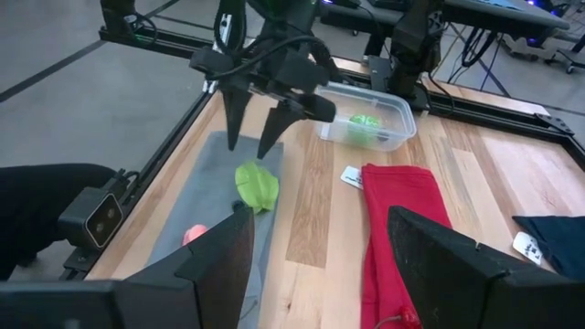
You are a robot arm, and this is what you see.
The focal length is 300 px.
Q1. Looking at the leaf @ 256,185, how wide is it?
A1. 0.067 m

